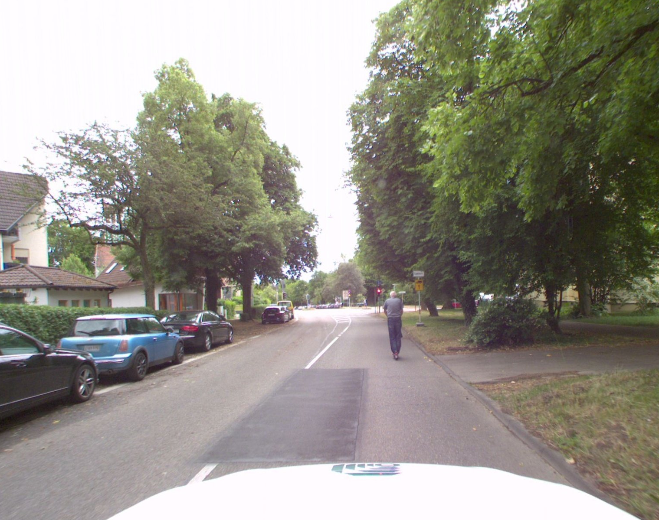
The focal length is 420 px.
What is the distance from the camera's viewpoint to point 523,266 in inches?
496

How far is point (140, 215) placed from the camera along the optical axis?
16989 mm

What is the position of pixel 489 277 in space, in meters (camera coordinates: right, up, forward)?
(5.02, -0.53, 12.81)

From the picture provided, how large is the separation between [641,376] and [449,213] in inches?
307

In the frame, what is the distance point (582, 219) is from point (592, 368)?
5495 mm

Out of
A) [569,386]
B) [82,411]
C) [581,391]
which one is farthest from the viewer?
[82,411]

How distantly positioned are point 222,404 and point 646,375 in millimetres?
7137

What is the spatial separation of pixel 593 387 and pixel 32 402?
312 inches

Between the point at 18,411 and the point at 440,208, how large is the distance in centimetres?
1165

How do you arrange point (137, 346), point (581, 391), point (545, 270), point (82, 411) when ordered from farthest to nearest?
point (545, 270)
point (137, 346)
point (82, 411)
point (581, 391)

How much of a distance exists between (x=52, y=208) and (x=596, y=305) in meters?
26.0

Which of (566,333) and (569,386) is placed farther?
(566,333)

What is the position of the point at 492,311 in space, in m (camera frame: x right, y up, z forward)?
(4.74, -1.48, 11.79)

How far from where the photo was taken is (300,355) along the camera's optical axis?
12471 millimetres

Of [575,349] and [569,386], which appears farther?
[575,349]

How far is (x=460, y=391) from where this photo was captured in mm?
6952

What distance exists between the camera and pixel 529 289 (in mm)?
12797

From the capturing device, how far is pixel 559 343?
11.6 meters

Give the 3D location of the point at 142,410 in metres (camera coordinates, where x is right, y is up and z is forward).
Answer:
(-2.84, -2.27, 6.45)

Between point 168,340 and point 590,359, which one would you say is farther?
point 168,340

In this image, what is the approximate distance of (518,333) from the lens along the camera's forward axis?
12503mm

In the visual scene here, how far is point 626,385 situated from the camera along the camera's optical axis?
236 inches

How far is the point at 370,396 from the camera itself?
685 cm
